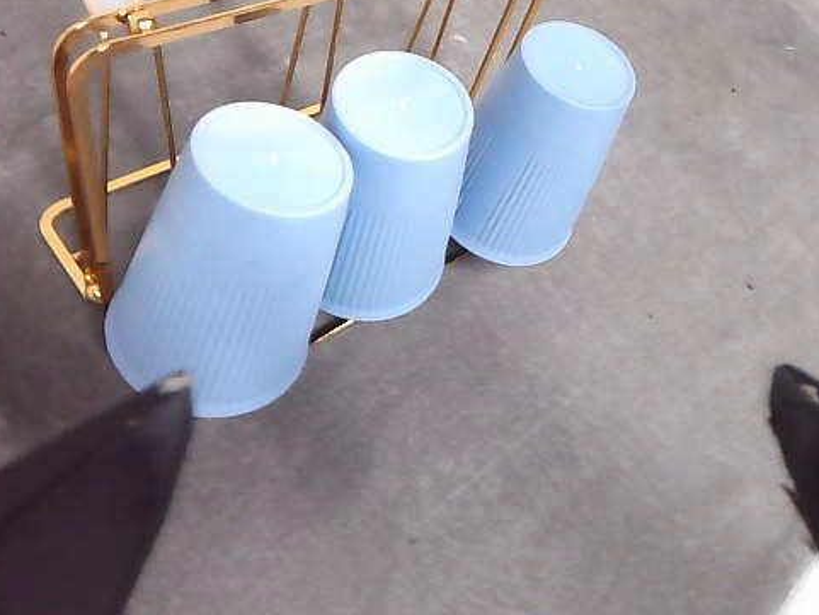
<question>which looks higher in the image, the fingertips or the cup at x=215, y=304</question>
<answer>the cup at x=215, y=304</answer>
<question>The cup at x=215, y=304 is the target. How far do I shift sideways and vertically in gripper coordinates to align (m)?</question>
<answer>left 0.09, down 0.06</answer>
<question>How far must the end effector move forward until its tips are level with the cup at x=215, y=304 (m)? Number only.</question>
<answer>0.14</answer>
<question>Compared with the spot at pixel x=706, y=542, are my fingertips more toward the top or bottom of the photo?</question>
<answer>top</answer>
